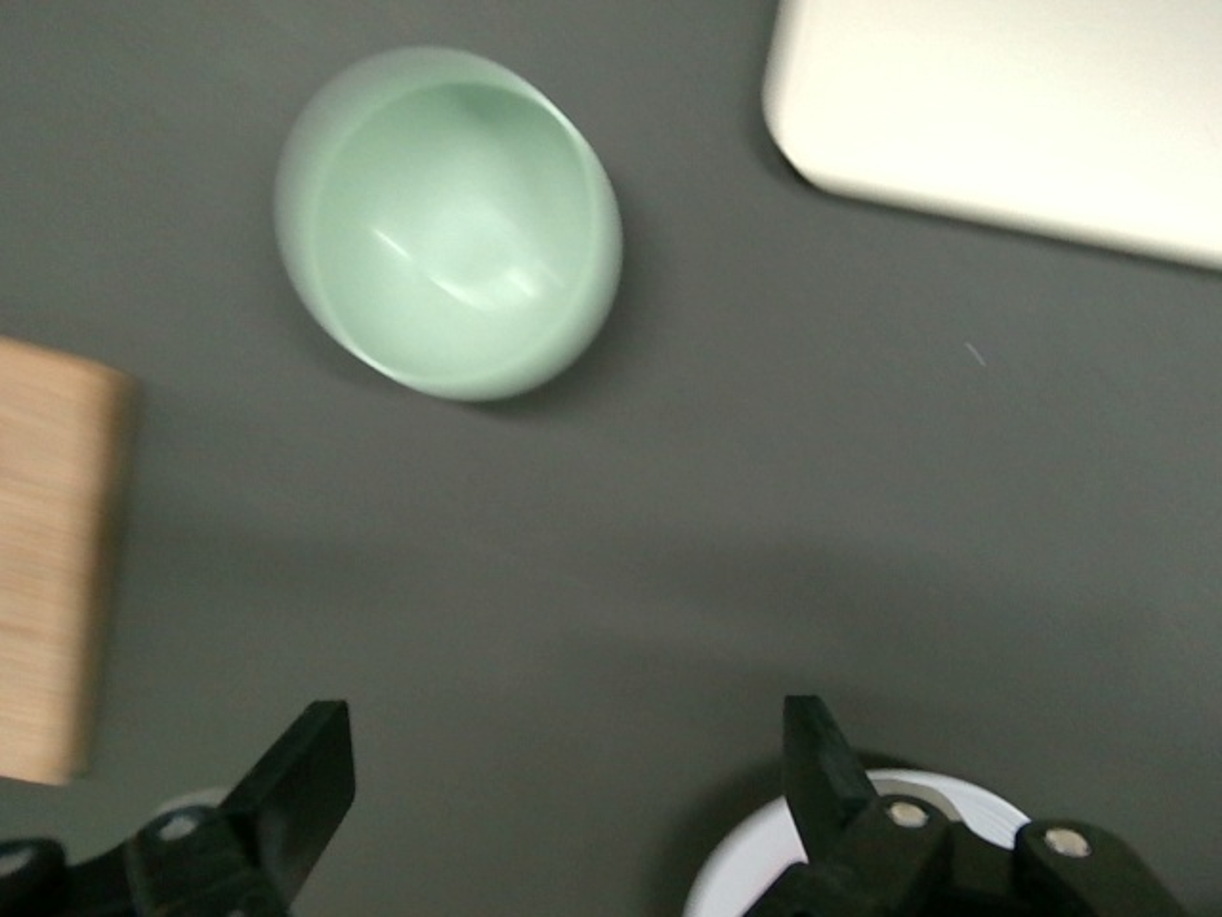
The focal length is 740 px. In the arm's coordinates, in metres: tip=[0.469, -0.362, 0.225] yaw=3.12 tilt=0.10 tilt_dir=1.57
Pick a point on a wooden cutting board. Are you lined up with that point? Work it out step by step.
Wooden cutting board: at (62, 402)
Going straight down, the gripper lands at: (596, 505)
Offset right in the image ≈ -0.264 m
Offset up in the image ≈ 0.059 m
Image right, in the arm's axes = (cos(yaw), sin(yaw)) = (cos(3.12), sin(3.12)) = (-1.000, 0.022)
Image up, in the arm's axes = (-sin(yaw), cos(yaw)) = (-0.022, -1.000)
Move = offset right * image right + offset up * image up = -0.264 * (-1.000, 0.022) + 0.059 * (-0.022, -1.000) = (0.263, -0.065) m
New position = tip + move = (0.469, -0.362) + (0.263, -0.065) = (0.732, -0.427) m
Length of the move = sqrt(0.263^2 + (-0.065)^2) = 0.271 m
Lined up (within 0.02 m)? 0.271 >= 0.02, so no
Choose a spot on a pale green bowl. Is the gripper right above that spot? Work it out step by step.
Pale green bowl: at (447, 218)
Going straight down, the gripper lands at: (596, 505)
Offset right in the image ≈ -0.068 m
Offset up in the image ≈ 0.145 m
Image right, in the arm's axes = (cos(yaw), sin(yaw)) = (cos(3.12), sin(3.12)) = (-1.000, 0.022)
Image up, in the arm's axes = (-sin(yaw), cos(yaw)) = (-0.022, -1.000)
Move = offset right * image right + offset up * image up = -0.068 * (-1.000, 0.022) + 0.145 * (-0.022, -1.000) = (0.065, -0.146) m
New position = tip + move = (0.469, -0.362) + (0.065, -0.146) = (0.534, -0.508) m
Length of the move = sqrt(0.065^2 + (-0.146)^2) = 0.160 m
Lined up (within 0.02 m)? 0.160 >= 0.02, so no
